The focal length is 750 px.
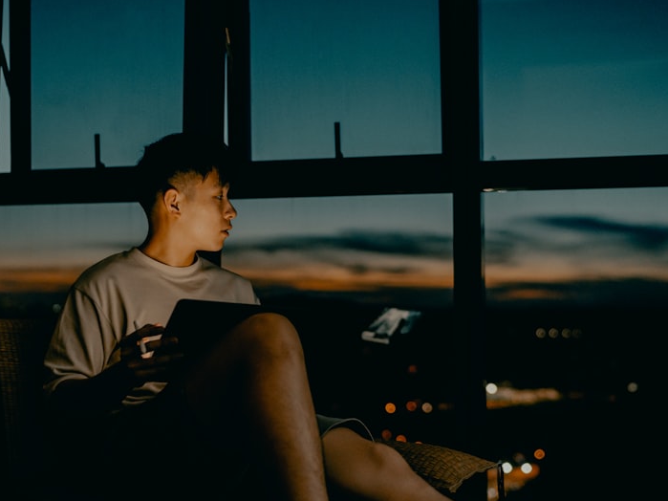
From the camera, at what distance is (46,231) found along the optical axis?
2.48m

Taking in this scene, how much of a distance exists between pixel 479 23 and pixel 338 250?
0.83 meters

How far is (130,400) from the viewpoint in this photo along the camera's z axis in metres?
1.61

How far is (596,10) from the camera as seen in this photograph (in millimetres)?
2360

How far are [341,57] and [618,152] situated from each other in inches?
36.2

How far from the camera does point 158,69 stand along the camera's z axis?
250 cm

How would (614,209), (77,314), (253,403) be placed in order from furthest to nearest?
1. (614,209)
2. (77,314)
3. (253,403)

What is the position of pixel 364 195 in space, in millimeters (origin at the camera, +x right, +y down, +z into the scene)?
(94, -170, 2305)

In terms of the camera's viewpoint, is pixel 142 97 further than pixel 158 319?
Yes

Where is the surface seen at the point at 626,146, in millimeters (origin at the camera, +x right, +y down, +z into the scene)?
(890, -317, 2300)

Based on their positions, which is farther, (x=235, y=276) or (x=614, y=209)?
(x=614, y=209)

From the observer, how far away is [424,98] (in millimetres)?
2368

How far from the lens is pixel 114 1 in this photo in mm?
2567

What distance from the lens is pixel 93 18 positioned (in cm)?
257

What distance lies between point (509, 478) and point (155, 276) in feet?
4.41

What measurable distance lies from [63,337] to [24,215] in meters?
1.11

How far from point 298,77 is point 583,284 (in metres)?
1.12

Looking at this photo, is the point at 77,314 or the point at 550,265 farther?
the point at 550,265

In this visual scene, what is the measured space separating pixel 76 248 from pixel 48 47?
73cm

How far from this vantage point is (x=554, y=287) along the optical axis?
7.64ft

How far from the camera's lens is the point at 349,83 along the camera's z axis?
8.01 ft

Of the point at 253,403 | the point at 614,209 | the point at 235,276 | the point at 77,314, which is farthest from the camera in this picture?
the point at 614,209

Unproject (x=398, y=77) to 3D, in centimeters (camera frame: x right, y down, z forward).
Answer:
(21, -55, 239)
